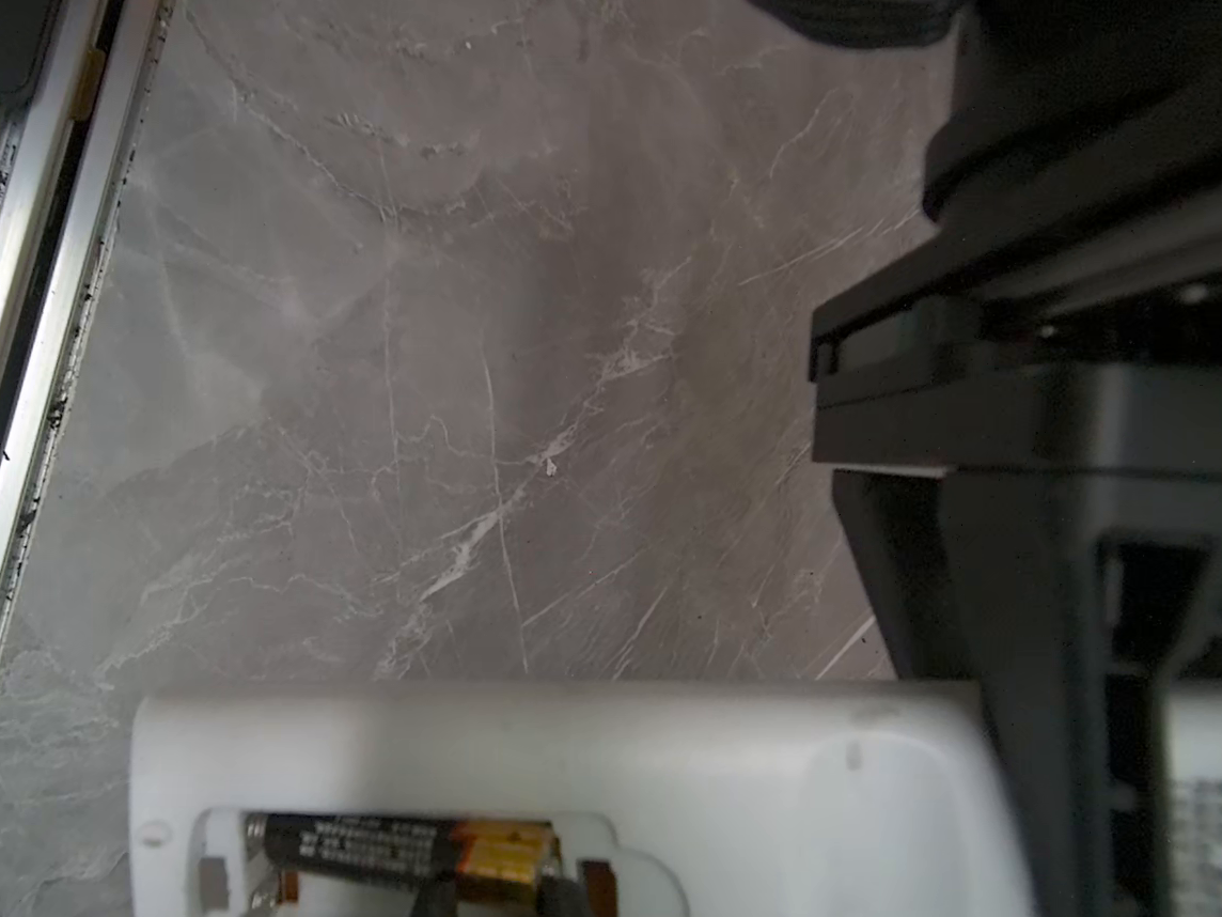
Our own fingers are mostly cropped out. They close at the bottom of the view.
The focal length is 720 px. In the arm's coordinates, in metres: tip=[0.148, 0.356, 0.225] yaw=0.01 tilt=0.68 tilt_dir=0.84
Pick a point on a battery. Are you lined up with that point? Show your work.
Battery: pixel (356, 846)
Where the gripper would land if lowered vertically: (504, 915)
Gap right in the picture ≈ -0.015 m
Gap up in the picture ≈ 0.005 m
Picture right, in the arm's axes = (cos(yaw), sin(yaw)) = (cos(0.01), sin(0.01)) = (1.000, 0.010)
Picture up, in the arm's axes = (-sin(yaw), cos(yaw)) = (-0.010, 1.000)
Move = gap right · picture right + gap up · picture up = -0.015 · (1.000, 0.010) + 0.005 · (-0.010, 1.000) = (-0.015, 0.005) m
Target = tip + move = (0.148, 0.356) + (-0.015, 0.005) = (0.133, 0.361) m
Length of the move = √((-0.015)² + 0.005²) = 0.016 m
Lined up (within 0.02 m)? 0.016 < 0.02, so yes
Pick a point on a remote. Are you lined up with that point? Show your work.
Remote: pixel (789, 882)
Where the gripper would land if lowered vertically: (504, 915)
Gap right in the picture ≈ 0.029 m
Gap up in the picture ≈ 0.006 m
Picture right, in the arm's axes = (cos(yaw), sin(yaw)) = (cos(0.01), sin(0.01)) = (1.000, 0.010)
Picture up, in the arm's axes = (-sin(yaw), cos(yaw)) = (-0.010, 1.000)
Move = gap right · picture right + gap up · picture up = 0.029 · (1.000, 0.010) + 0.006 · (-0.010, 1.000) = (0.029, 0.006) m
Target = tip + move = (0.148, 0.356) + (0.029, 0.006) = (0.177, 0.362) m
Length of the move = √(0.029² + 0.006²) = 0.030 m
Lined up (within 0.02 m)? 0.030 ≥ 0.02, so no
